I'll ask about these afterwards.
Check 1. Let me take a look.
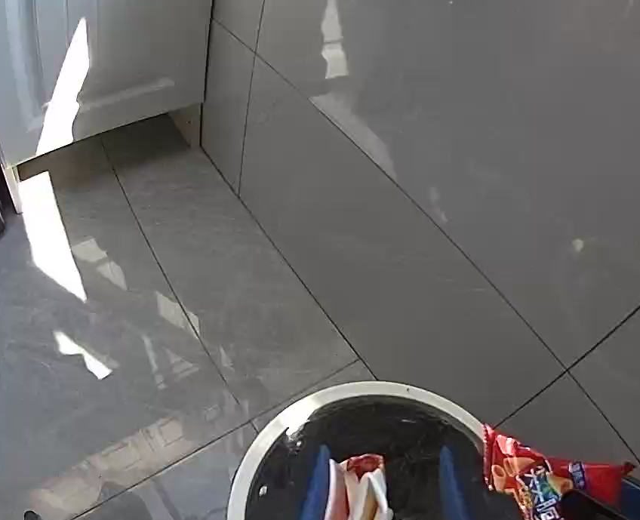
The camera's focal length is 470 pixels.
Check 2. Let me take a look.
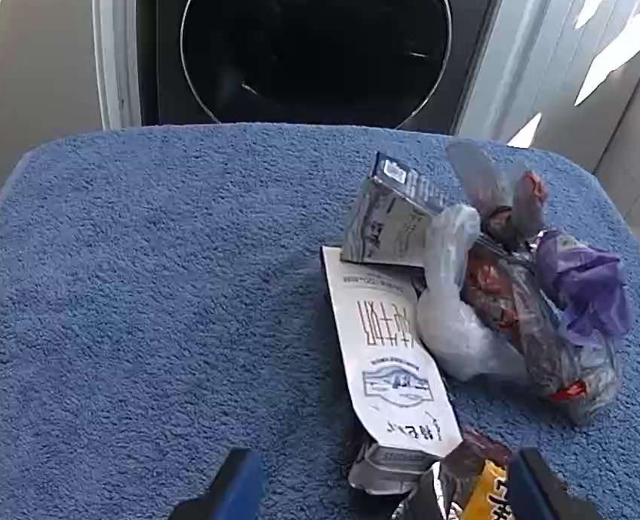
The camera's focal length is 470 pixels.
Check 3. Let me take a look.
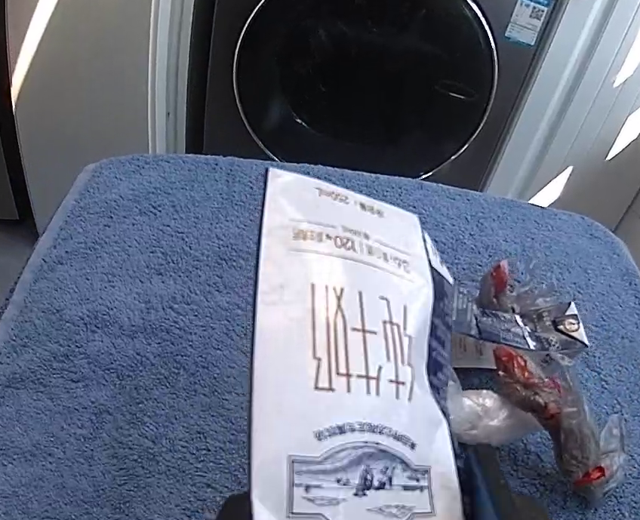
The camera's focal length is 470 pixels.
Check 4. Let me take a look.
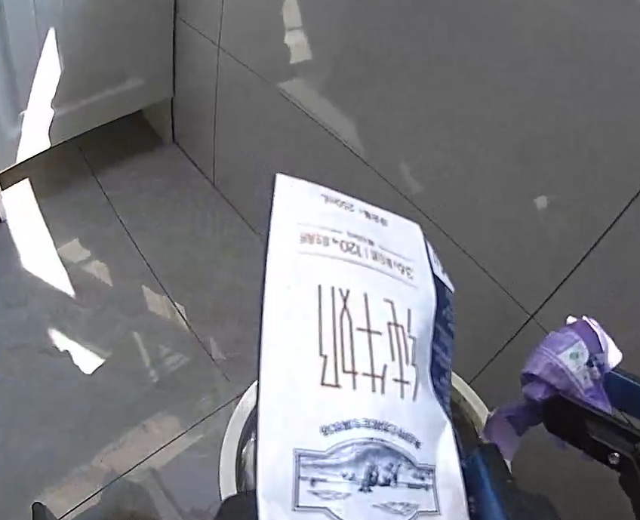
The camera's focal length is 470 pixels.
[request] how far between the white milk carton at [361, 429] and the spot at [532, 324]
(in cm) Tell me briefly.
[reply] That's roughly 38.3 centimetres.
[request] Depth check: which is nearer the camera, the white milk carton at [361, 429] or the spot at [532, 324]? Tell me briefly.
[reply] The white milk carton at [361, 429].
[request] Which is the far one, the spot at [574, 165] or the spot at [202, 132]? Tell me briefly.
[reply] The spot at [202, 132] is further away.
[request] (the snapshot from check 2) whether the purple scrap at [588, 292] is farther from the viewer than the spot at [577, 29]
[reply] no
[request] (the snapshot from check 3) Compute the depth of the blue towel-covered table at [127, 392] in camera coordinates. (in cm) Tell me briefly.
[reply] I'd say 25.1 centimetres.
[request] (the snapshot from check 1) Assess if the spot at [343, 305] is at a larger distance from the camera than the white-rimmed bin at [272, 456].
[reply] yes
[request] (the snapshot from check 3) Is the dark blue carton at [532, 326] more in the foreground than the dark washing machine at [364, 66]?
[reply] yes
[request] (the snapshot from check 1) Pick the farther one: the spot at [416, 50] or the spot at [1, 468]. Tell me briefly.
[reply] The spot at [1, 468], I'd say.
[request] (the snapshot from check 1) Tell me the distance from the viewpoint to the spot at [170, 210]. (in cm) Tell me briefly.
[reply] Around 83.7 centimetres.
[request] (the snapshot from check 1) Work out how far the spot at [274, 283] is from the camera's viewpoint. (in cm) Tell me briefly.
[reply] 76.9 centimetres.
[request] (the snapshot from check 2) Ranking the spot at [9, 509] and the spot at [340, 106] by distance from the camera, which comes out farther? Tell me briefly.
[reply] The spot at [340, 106] is further away.
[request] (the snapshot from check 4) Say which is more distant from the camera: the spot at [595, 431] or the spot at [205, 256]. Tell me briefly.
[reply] My answer is the spot at [205, 256].
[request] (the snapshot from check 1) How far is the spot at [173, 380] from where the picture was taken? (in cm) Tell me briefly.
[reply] The depth is 62.9 centimetres.
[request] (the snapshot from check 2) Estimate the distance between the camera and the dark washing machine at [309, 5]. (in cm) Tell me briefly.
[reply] 71.7 centimetres, roughly.
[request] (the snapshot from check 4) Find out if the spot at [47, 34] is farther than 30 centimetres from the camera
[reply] yes
